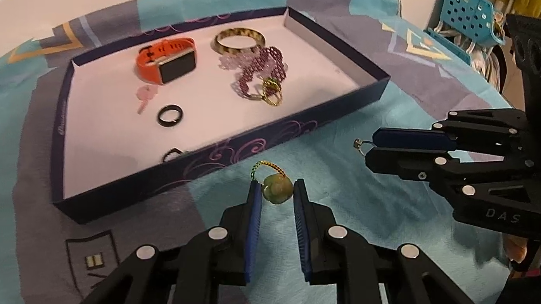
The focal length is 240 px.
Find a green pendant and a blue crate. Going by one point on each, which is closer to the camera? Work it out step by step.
Green pendant: at (276, 185), depth ~ 12.4 cm
Blue crate: at (457, 5), depth ~ 57.6 cm
Depths: 12.4 < 57.6
Answer: green pendant
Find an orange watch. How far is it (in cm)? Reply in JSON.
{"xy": [164, 61], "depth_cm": 19.6}
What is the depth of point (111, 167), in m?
0.144
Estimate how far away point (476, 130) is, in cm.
12.2
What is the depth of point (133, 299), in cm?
4.3
